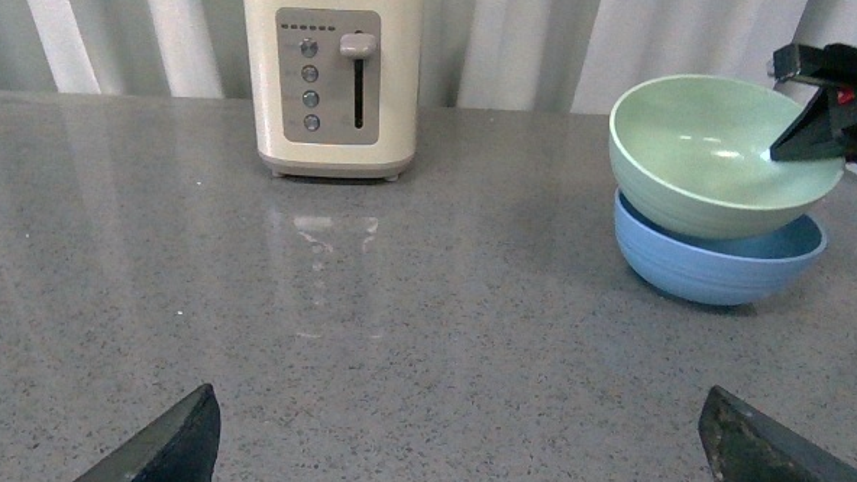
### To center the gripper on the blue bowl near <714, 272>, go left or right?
Right

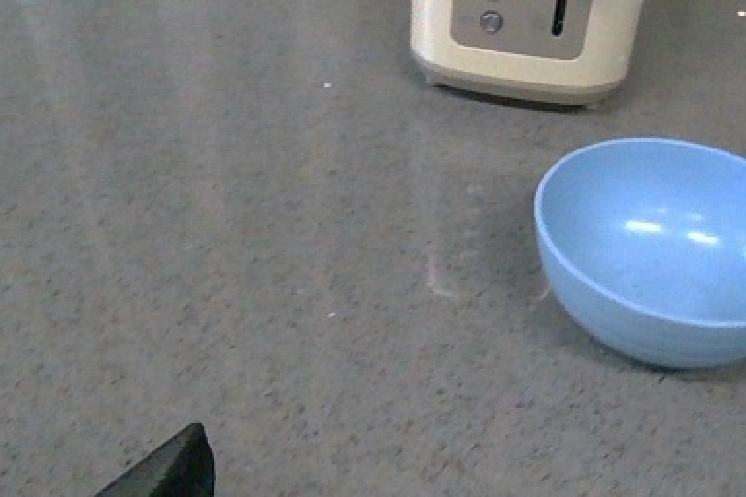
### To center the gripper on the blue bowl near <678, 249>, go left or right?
Right

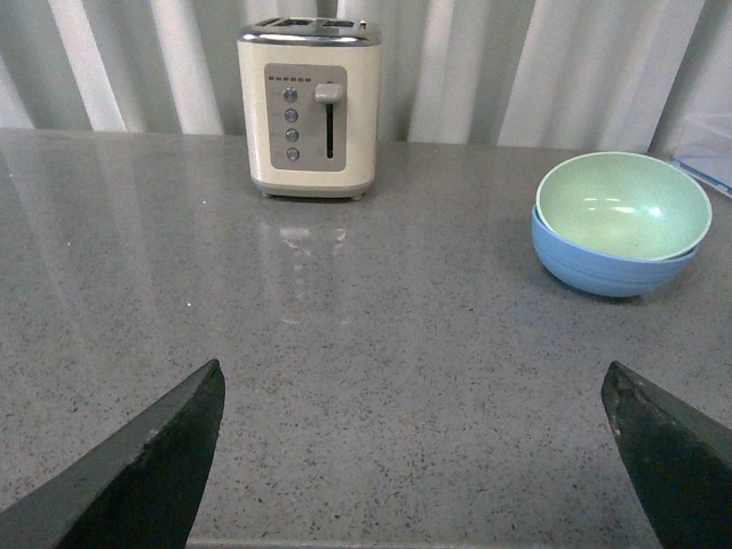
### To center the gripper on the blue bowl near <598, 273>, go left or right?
Right

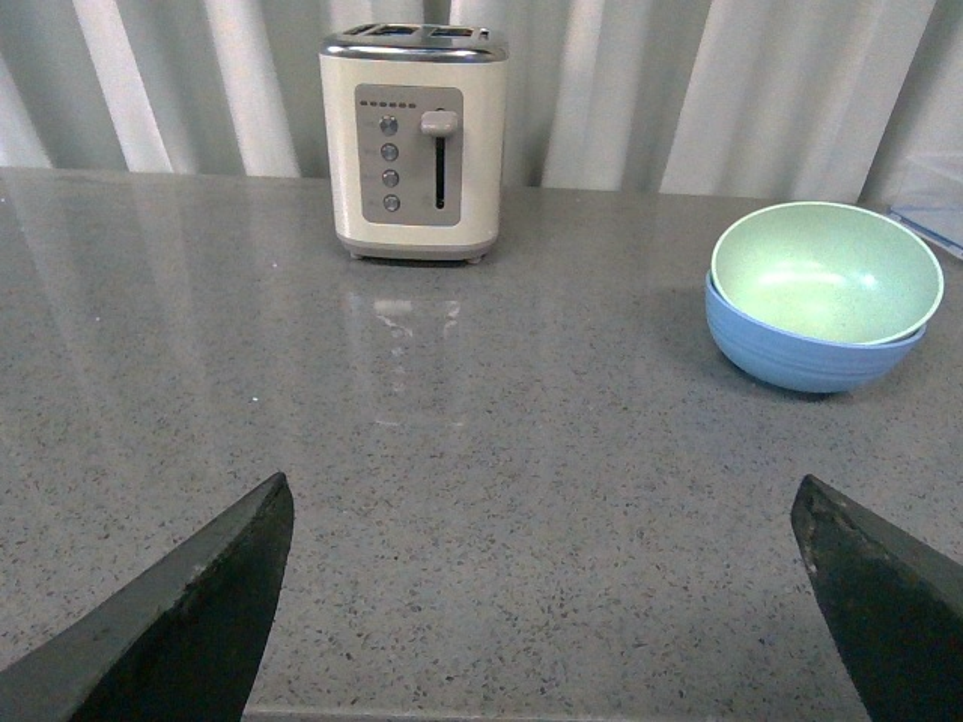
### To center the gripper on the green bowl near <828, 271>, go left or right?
Right

